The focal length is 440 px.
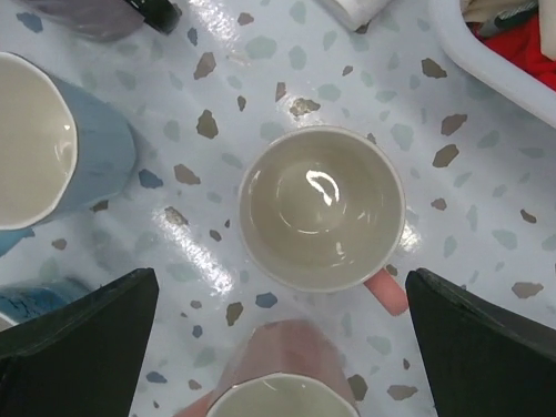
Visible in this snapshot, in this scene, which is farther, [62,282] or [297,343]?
[62,282]

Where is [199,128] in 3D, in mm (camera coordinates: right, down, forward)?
(-55, -56, 311)

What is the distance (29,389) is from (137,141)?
0.848 ft

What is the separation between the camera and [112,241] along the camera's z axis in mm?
319

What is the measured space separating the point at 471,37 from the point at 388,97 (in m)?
0.10

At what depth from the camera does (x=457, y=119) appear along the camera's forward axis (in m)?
0.31

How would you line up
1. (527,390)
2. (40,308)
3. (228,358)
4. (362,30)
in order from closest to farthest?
1. (527,390)
2. (40,308)
3. (362,30)
4. (228,358)

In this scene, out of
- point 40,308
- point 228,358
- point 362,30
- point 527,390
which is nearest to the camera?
point 527,390

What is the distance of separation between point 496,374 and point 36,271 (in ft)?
1.07

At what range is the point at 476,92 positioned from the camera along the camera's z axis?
30.4 cm

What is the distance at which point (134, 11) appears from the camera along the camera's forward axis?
27.8 centimetres

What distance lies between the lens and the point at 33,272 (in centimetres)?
32.2

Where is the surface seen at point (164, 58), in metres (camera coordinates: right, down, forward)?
(-0.079, -0.104, 0.307)

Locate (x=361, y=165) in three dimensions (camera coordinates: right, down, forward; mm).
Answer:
(43, -22, 227)

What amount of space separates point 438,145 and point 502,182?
53 millimetres

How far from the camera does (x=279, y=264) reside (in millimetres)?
221

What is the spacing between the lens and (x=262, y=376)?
0.684 ft

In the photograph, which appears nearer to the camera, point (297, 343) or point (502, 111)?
point (297, 343)

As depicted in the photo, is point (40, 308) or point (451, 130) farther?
point (451, 130)

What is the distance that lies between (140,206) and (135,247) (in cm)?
3.0

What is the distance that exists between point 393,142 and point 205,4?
160 mm

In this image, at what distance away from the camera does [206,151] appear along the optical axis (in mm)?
312

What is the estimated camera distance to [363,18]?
0.29 m
